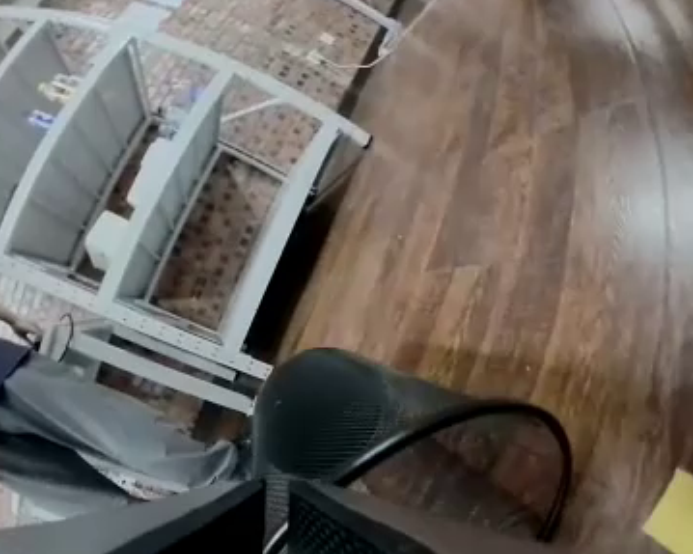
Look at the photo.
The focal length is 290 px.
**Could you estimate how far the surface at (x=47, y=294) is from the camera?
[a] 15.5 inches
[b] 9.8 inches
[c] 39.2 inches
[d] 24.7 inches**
c

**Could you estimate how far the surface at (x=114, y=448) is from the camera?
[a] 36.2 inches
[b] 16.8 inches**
b

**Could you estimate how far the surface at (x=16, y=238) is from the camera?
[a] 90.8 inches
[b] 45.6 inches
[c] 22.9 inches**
c

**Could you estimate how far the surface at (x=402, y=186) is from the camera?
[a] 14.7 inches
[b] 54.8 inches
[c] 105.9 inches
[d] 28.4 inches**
d

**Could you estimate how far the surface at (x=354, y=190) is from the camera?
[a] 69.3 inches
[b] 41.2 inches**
b

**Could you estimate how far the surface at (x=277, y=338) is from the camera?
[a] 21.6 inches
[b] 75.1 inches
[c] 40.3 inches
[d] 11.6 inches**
c

